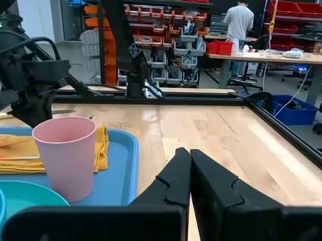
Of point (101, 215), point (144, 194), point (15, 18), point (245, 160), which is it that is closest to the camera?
point (101, 215)

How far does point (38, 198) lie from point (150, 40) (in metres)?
2.091

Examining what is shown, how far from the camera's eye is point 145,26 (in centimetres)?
218.9

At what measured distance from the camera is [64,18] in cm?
466.4

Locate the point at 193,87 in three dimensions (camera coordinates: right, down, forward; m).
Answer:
(0.325, -0.331, 2.324)

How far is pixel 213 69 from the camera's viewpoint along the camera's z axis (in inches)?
157.29

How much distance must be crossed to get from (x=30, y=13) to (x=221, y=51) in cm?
385.3

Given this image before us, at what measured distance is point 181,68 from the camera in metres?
2.278

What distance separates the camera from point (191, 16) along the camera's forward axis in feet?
6.719

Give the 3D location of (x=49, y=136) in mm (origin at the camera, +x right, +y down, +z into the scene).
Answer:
(-152, 23, 321)

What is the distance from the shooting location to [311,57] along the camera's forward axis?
2482 millimetres

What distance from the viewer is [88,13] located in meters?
2.390

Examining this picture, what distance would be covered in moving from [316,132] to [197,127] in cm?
242.8

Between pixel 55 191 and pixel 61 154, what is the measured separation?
0.232ft

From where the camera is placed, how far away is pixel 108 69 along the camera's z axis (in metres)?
2.543

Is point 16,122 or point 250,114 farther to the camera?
point 250,114

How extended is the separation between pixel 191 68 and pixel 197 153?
88.45 inches

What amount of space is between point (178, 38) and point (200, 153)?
2236mm

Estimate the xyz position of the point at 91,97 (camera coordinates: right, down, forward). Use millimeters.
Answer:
(-200, -66, 671)

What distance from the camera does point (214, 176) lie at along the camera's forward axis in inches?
2.88

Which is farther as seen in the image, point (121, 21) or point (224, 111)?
point (224, 111)

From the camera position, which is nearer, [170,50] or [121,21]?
[121,21]

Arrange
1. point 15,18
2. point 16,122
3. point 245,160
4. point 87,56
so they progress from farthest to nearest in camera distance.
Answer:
1. point 87,56
2. point 16,122
3. point 245,160
4. point 15,18
